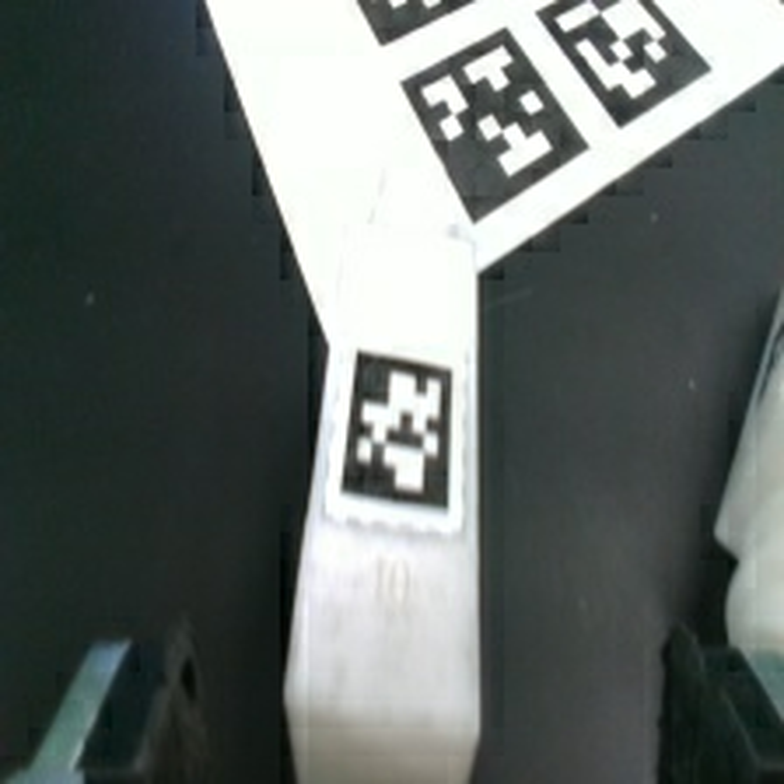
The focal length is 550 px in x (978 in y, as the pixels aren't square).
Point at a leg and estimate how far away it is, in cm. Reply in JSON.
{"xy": [393, 491], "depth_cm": 9.7}
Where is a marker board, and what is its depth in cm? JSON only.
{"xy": [351, 89], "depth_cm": 19.4}
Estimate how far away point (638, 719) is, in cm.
11.6
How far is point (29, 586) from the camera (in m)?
0.122
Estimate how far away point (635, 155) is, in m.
0.186
